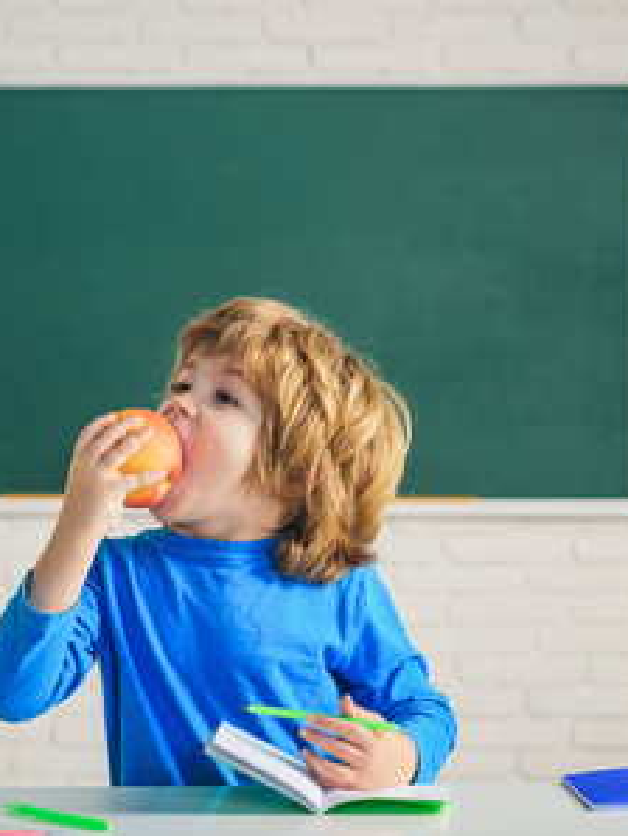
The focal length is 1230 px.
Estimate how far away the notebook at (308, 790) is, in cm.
111.4
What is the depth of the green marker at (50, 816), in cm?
109.2
